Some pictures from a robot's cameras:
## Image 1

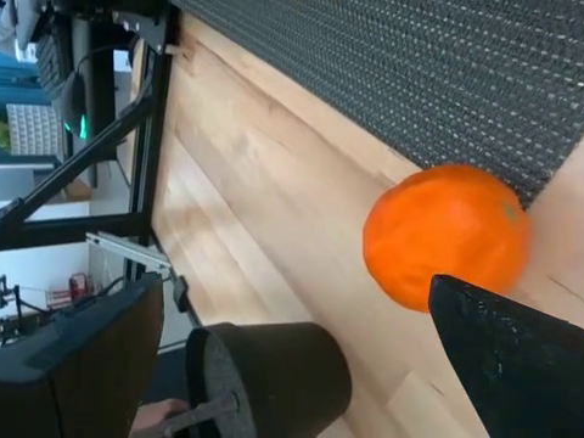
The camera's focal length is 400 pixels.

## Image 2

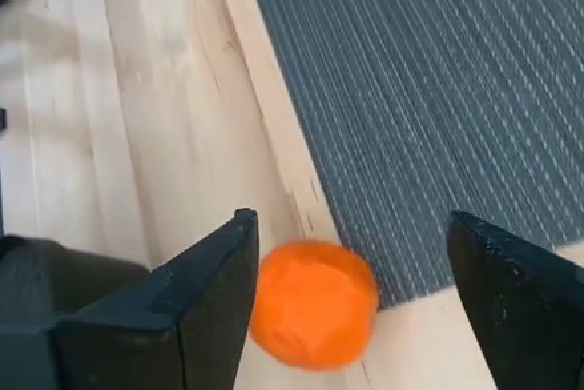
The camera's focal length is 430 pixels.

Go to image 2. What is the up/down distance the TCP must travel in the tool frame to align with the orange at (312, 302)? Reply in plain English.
A correction of 8.8 cm down.
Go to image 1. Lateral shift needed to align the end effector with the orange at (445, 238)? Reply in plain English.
Estimate: 6.5 cm right.
